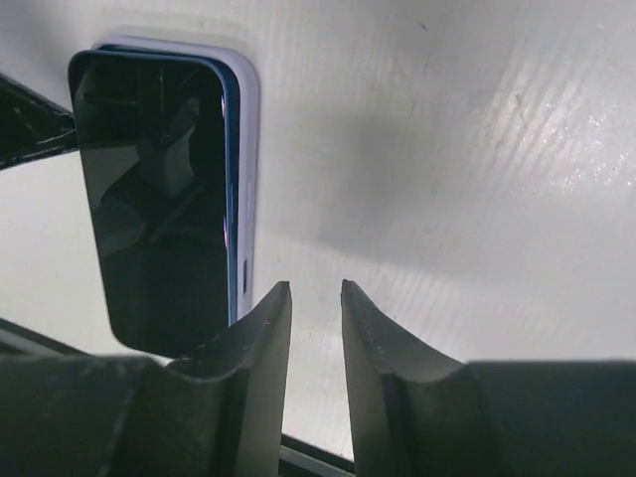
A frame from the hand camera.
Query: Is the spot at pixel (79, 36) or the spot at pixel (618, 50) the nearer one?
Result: The spot at pixel (618, 50) is closest.
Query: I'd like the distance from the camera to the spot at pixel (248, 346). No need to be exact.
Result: The spot at pixel (248, 346) sits about 8 centimeters away.
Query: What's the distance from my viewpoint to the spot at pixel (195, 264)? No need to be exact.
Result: Looks like 18 centimeters.
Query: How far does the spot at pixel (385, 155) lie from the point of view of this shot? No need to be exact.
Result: The depth is 16 centimeters.
